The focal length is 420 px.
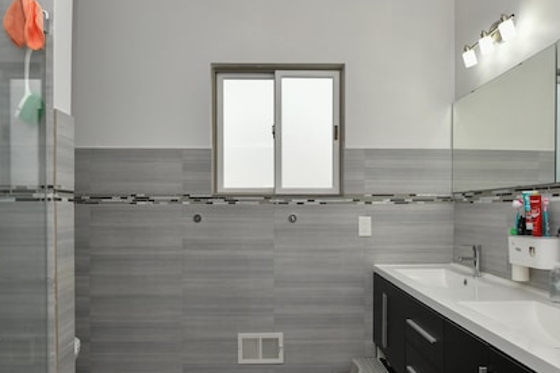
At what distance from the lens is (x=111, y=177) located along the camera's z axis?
9.26ft

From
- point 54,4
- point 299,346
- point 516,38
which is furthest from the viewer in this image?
point 299,346

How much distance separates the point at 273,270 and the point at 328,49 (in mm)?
1512

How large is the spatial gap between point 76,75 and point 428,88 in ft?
7.62

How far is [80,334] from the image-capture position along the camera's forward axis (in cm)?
273

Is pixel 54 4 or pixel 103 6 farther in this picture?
pixel 103 6

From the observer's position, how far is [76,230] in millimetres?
2790

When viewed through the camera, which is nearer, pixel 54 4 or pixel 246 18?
pixel 54 4

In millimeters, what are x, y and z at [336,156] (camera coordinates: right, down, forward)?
(385, -202, 2920)

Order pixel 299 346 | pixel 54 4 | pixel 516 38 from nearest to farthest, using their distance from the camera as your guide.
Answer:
pixel 54 4 < pixel 516 38 < pixel 299 346

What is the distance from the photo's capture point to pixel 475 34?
263 cm

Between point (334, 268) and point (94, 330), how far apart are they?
1642 mm

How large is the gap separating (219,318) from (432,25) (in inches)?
94.7

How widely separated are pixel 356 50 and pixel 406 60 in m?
0.34

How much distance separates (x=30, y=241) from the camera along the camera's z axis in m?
1.63

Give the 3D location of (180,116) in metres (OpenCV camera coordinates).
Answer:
(-0.66, -0.45, 2.86)

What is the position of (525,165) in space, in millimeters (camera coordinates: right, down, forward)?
(1178, -97, 2036)

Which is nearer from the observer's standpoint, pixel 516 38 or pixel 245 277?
pixel 516 38

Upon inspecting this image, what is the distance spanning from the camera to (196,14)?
2882 mm

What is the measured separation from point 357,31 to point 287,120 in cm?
74

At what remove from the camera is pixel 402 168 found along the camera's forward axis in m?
2.86

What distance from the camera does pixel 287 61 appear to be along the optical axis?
9.41ft

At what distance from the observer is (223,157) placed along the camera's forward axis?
293cm
